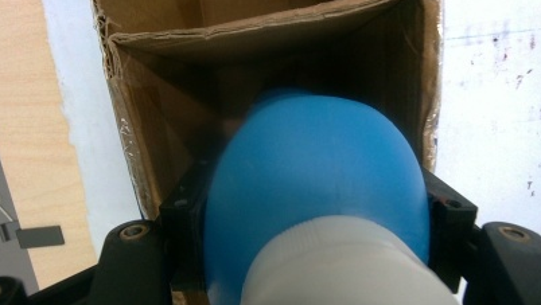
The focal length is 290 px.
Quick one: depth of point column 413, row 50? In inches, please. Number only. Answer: 3.7
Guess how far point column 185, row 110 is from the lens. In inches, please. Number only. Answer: 6.0
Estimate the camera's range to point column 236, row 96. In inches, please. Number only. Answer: 9.9
